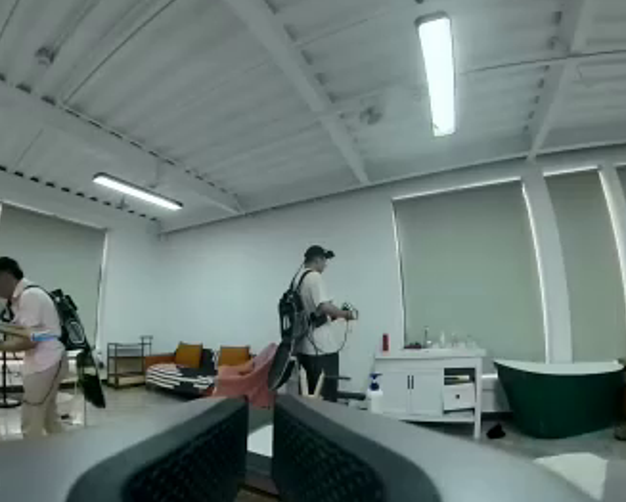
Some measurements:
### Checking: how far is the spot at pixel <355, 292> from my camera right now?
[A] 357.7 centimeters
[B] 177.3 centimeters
A

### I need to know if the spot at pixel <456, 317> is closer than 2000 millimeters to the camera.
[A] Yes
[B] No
B

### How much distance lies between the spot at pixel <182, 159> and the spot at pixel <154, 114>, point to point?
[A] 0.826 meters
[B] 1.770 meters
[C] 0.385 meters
A

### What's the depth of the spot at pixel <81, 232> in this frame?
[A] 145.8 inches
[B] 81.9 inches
A

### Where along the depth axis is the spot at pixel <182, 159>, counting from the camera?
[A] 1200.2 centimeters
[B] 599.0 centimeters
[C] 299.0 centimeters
C

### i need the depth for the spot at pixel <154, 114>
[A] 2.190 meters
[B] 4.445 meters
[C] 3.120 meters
A

